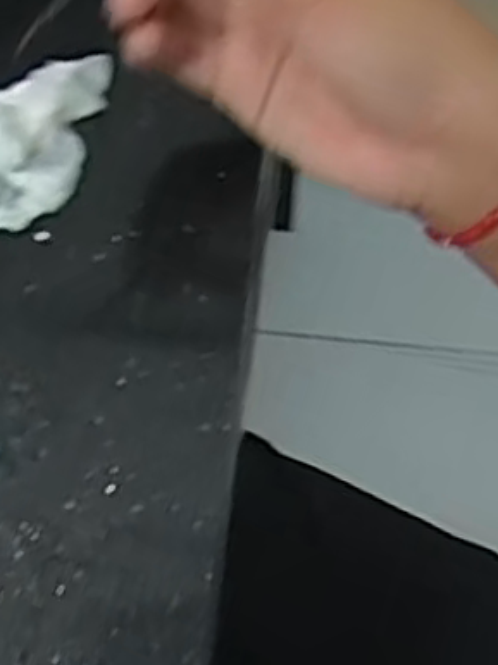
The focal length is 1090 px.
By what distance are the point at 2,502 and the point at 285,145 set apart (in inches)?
5.43

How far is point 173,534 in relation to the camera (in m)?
0.291

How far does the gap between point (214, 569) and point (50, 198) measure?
13.6 centimetres

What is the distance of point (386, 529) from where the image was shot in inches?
20.09

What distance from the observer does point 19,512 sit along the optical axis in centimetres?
29.3

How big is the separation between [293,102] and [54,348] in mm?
100

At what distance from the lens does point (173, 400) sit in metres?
0.317

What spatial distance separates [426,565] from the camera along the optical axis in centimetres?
50.0

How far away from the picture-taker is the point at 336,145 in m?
0.324

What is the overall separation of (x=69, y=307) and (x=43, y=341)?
0.015 metres

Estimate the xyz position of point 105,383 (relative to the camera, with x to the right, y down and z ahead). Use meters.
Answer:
(-0.042, 0.015, 0.318)

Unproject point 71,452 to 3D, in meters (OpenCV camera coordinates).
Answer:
(-0.050, 0.034, 0.305)

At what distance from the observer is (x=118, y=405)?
314mm

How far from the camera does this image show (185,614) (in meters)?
0.280

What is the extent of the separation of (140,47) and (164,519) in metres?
0.137

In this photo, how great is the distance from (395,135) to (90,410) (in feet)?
0.379

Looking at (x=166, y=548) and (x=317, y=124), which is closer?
(x=166, y=548)

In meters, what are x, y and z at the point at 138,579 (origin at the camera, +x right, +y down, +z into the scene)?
(-0.029, 0.066, 0.285)

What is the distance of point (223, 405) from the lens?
31.6cm
